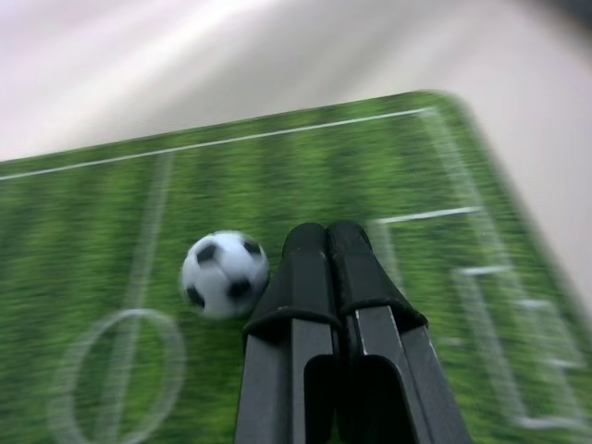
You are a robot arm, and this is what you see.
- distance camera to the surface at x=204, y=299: 9.2 centimetres.
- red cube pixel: No red cube in this image.
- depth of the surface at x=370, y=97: 14.9 centimetres.
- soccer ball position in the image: x=223, y=273
